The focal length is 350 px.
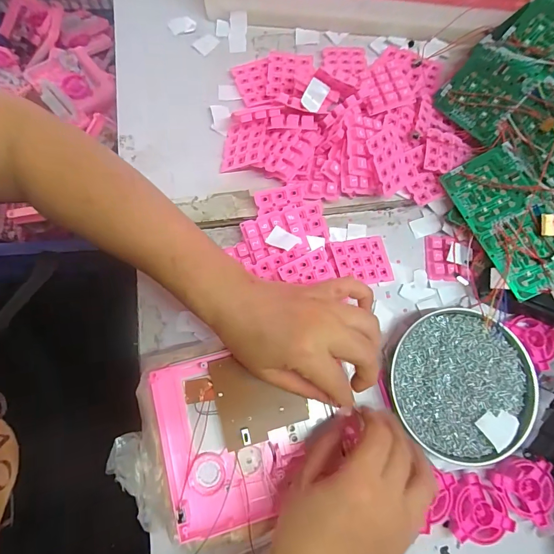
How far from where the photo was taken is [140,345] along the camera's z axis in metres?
0.348

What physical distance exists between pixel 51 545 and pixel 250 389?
242 millimetres

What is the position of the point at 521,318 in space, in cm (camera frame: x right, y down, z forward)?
(24.8, 4.2, 35.9)

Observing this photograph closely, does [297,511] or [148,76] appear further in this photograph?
[148,76]

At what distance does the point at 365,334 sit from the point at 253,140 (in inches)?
9.02

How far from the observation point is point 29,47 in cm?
85.6

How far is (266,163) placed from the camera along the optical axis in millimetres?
355

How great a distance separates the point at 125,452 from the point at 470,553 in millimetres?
320

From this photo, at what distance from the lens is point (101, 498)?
1.205ft

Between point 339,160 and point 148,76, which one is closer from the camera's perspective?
point 339,160

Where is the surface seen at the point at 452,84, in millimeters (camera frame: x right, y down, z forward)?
(190, -209, 384)

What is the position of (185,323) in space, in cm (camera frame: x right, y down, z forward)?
(-9.0, 4.6, 35.2)

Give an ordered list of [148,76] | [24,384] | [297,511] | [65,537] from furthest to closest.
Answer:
[148,76] → [24,384] → [65,537] → [297,511]

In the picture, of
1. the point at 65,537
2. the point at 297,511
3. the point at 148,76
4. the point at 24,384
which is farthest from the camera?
the point at 148,76

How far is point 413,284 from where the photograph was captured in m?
0.371

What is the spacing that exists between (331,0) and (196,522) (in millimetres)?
561

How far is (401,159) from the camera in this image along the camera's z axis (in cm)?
35.9

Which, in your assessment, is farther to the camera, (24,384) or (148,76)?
(148,76)

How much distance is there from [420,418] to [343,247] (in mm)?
179

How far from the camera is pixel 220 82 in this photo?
0.413 m

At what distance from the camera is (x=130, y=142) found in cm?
39.2

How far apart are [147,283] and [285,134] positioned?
0.207 meters

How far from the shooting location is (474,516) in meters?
0.313
